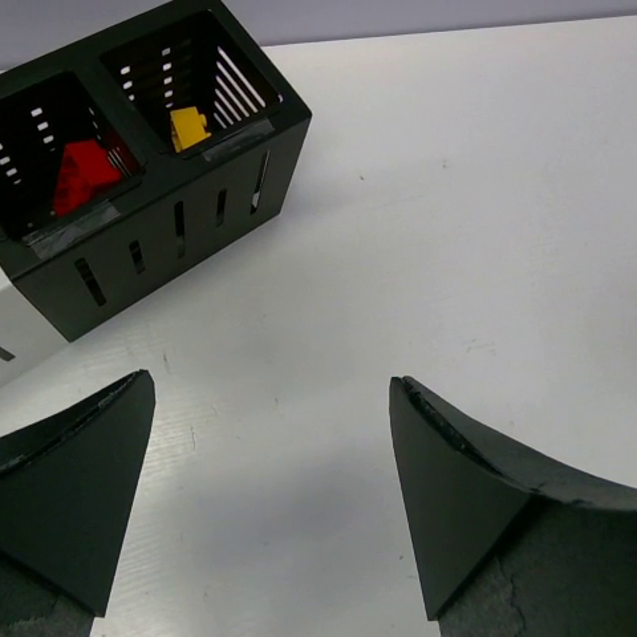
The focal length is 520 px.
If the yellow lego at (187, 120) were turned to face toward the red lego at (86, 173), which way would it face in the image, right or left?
Left
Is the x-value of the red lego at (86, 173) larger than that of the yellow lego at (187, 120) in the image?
No
